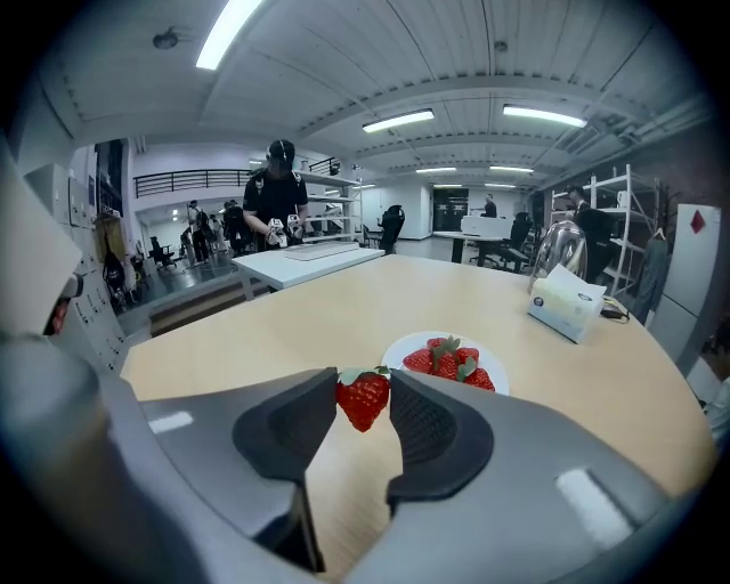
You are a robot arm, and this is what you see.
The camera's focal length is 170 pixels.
1. Report the depth value at pixel 430,153. No need to be exact. Don't use digits.
Three hundred seventy-five centimetres
2. Is the white plate at pixel 402,347 set back farther from the camera than the red strawberry at pixel 365,398?
Yes
3. At what distance from the camera does pixel 349,153 appear? No need to be exact. Don't use digits.
Three hundred eighty-five centimetres
4. Could you estimate how far pixel 410,169 is from the camera? No need to be exact. Don't use digits.
Four hundred sixty-five centimetres
5. What is the distance between the red strawberry at pixel 365,398 and pixel 349,153, measured point to point? No need to be exact. Don't use digits.
Five hundred eighteen centimetres
